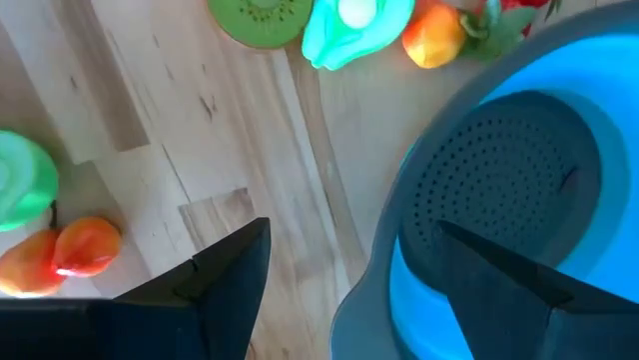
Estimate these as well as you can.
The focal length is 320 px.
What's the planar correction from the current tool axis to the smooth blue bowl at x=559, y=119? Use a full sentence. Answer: To line the gripper up with the smooth blue bowl at x=559, y=119 in its own frame, it should move 13.4 centimeters right and 2.5 centimeters up.
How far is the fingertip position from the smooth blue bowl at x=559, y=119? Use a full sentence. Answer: The separation between the fingertips and the smooth blue bowl at x=559, y=119 measures 16.8 centimeters.
